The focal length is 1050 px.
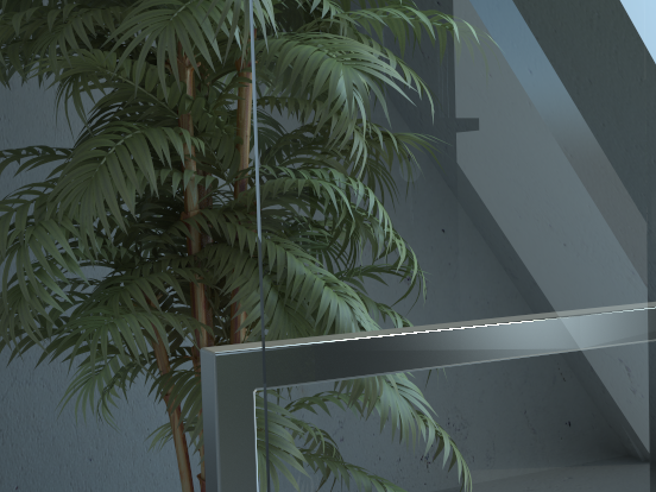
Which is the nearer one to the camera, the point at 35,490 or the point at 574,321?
the point at 574,321

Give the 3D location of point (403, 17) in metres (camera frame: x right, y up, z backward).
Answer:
(0.05, 0.14, -0.66)

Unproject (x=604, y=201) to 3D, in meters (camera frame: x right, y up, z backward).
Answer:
(0.19, 0.03, -0.74)

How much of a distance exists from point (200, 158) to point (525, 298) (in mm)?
1174

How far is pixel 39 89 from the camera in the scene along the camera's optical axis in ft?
9.00

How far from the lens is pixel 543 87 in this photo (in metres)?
0.71

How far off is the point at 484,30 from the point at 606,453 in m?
0.31

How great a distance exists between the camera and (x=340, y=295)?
2.13ft

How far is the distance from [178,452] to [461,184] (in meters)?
1.30

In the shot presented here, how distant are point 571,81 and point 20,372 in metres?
2.29

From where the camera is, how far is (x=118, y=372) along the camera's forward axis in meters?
1.96

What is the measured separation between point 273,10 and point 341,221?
13cm

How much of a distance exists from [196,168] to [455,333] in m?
1.19

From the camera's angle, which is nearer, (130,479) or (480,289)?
(480,289)

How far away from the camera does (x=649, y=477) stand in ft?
2.51

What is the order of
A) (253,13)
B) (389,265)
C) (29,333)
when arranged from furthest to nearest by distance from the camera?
(29,333) → (389,265) → (253,13)

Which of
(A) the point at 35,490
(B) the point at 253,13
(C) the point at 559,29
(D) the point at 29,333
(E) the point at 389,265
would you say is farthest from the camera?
(A) the point at 35,490

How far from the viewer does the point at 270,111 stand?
2.05ft

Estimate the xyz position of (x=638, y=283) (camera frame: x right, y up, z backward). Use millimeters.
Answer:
(224, -27, -753)

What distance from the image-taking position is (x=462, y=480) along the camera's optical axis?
0.69 m

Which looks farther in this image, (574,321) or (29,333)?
(29,333)

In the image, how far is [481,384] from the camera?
27.5 inches

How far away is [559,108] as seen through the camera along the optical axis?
2.35 ft
